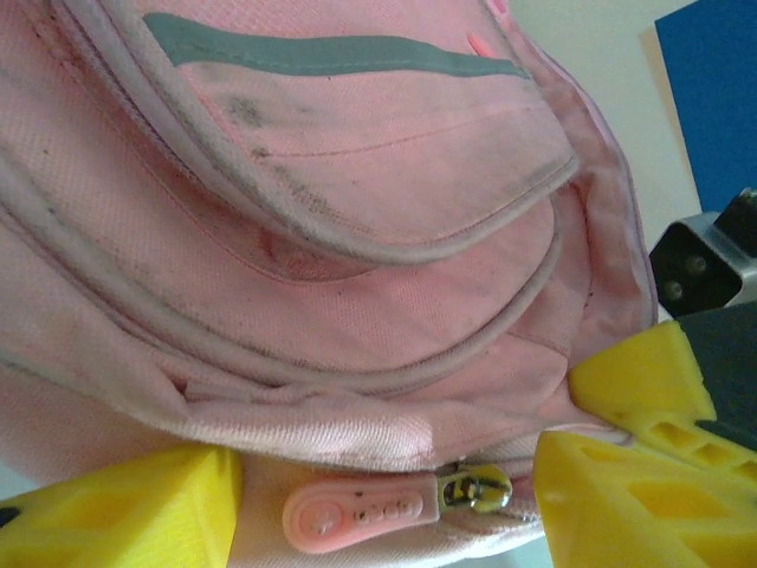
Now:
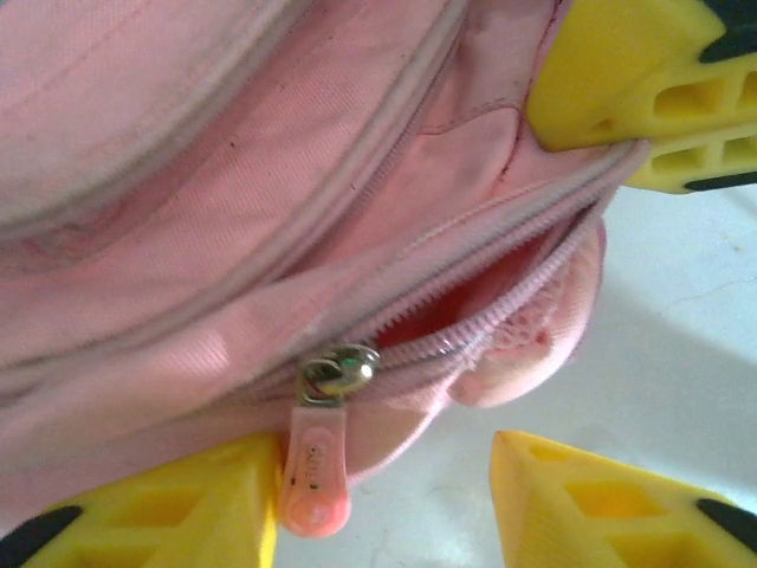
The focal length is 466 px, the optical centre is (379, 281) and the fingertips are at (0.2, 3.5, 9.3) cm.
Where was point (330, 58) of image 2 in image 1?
[487, 243]
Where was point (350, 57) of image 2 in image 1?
[497, 251]
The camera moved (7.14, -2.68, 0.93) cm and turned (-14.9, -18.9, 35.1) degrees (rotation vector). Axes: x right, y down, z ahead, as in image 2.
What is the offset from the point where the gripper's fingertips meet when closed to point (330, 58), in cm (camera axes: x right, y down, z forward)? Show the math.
Match in image 1: (487, 243)
Lens distortion: small
Without the rotation = (487, 243) rotated by (14.9, 18.9, -35.1) degrees = (581, -14)
Disparity in x = 581 − 330 = 251 px
Pixels from centre = 581 − 379 = 202 px
Depth = (focal length × move right − pixels from centre × move ahead) / disparity = (466 × 7.14 − 202 × 0.93) / 251 = (3327.24 − 187.86) / 251 = 3139.38 / 251 = 12.5 cm
Right of the camera = (x − centre x) × depth / focal length = (330 − 379) × 12.5 / 466 = -1.3 cm
Down from the camera = (y − centre y) × depth / focal length = (58 − 281) × 12.5 / 466 = -6.0 cm
From the fingertips = (right, down, depth) − fingertips = (-1.3, -6.0, 12.5) − (0.2, 3.5, 9.3) = (-1.5, -9.5, 3.2) cm
Would the fingertips close on that exact spot? no
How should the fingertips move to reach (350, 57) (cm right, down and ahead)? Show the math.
Match in image 1: (497, 251)
Lens distortion: small
Without the rotation = (497, 251) rotated by (14.9, 18.9, -35.1) degrees = (597, -15)
Disparity in x = 597 − 350 = 247 px
Pixels from centre = 597 − 379 = 218 px
Depth = (focal length × move right − pixels from centre × move ahead) / disparity = (466 × 7.14 − 218 × 0.93) / 247 = (3327.24 − 202.74) / 247 = 3124.5 / 247 = 12.6 cm
Right of the camera = (x − centre x) × depth / focal length = (350 − 379) × 12.6 / 466 = -0.8 cm
Down from the camera = (y − centre y) × depth / focal length = (57 − 281) × 12.6 / 466 = -6.1 cm
From the fingertips = (right, down, depth) − fingertips = (-0.8, -6.1, 12.6) − (0.2, 3.5, 9.3) = (-1.0, -9.6, 3.3) cm
Would the fingertips close on that exact spot? no
